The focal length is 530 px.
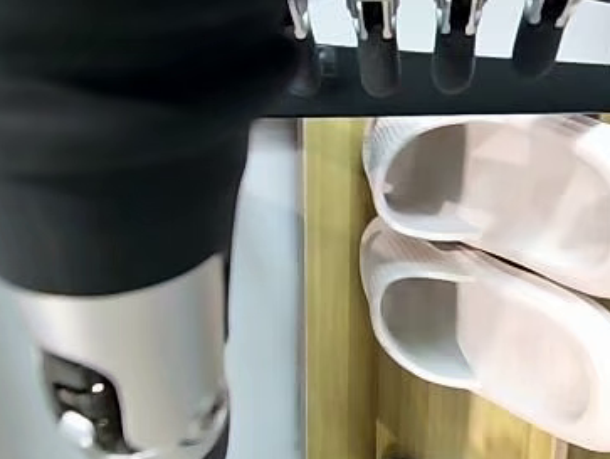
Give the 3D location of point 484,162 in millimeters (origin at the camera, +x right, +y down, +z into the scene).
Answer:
(122, -45, 346)

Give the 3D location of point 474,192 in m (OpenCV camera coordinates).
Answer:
(0.119, -0.026, 0.361)

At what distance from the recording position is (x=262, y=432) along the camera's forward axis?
0.54m

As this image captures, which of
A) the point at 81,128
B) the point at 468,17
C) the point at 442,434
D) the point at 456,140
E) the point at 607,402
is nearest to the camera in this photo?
the point at 81,128

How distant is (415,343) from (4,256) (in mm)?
353

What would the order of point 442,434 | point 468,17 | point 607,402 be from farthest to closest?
point 442,434
point 607,402
point 468,17

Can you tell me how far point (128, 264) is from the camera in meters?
0.07

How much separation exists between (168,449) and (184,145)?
52 millimetres

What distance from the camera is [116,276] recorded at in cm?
7.0

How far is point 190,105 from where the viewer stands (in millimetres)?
62

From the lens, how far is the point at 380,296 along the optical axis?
0.39 m

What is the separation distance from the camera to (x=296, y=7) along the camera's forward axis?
0.11m

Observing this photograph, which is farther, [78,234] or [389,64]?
[389,64]

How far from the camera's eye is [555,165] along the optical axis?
11.66 inches

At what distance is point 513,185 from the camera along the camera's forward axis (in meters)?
0.33

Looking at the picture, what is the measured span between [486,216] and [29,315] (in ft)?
1.06

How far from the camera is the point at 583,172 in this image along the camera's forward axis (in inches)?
11.05

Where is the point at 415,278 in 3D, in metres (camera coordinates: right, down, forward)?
(0.084, 0.037, 0.393)

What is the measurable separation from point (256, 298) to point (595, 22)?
555 mm

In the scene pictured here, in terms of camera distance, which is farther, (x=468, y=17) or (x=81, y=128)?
(x=468, y=17)

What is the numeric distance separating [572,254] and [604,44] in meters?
0.50

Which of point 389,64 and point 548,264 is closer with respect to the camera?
point 389,64

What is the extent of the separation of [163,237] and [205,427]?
0.04 m
